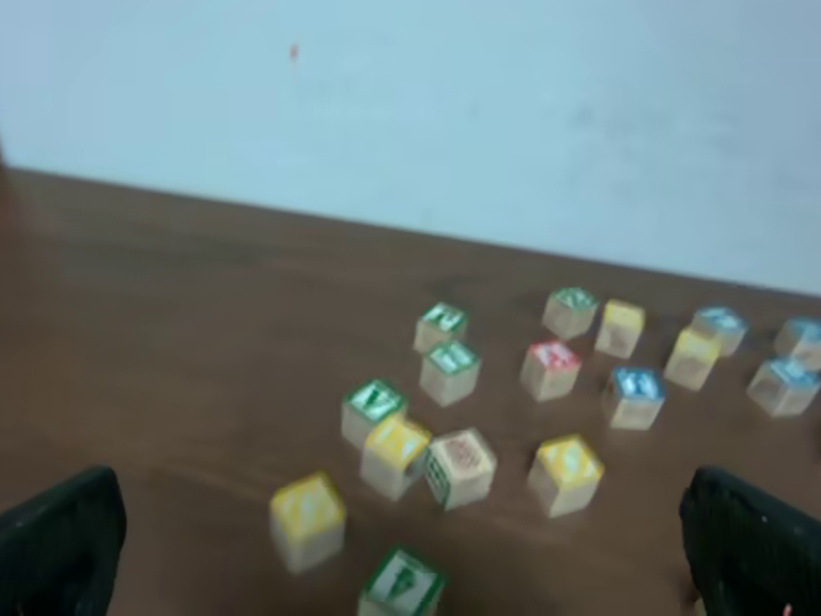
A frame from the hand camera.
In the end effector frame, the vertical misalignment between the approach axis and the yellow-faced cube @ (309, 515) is 0.162 m down.
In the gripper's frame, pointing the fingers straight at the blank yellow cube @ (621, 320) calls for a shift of 0.181 m right and 0.153 m down.
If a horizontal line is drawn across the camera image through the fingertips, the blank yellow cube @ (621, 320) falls above it.
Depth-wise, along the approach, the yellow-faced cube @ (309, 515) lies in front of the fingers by 0.149 m.
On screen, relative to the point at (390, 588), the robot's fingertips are higher.
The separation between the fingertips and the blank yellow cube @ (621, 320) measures 0.417 m.
